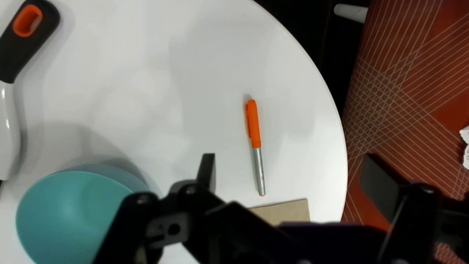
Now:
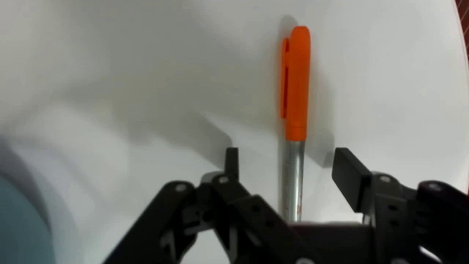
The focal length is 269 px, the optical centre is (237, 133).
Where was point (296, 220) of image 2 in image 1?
[262, 183]
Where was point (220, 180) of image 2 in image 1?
on the gripper
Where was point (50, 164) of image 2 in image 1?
[146, 166]
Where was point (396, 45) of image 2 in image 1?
[299, 100]
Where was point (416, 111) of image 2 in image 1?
[314, 128]
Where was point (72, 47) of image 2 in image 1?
[154, 116]
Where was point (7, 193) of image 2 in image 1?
[136, 180]
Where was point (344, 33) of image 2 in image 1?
[273, 97]
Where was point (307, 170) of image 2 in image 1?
[265, 160]
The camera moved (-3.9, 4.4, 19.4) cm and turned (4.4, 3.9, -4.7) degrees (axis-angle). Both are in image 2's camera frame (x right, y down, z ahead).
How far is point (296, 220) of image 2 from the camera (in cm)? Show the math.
Same point in image 1: (262, 183)
Lens distortion: small
With the camera's turn undone = (262, 183) rotated by (-4.4, -3.9, 4.7) degrees = (239, 206)
Parallax in x = 239 - 296 = -57 px
Pixels from centre = 239 - 237 = 2 px
Depth = (focal length · move right - pixels from centre · move ahead) / parallax = (269 · (-3.9) - 2 · 19.4) / (-57) = (-1049.1 - 38.8) / (-57) = -1087.9 / (-57) = 19.1 cm
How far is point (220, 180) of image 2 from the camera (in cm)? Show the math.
Same point in image 1: it moves with the camera, so can't triangulate
Depth ≈ 12.2 cm
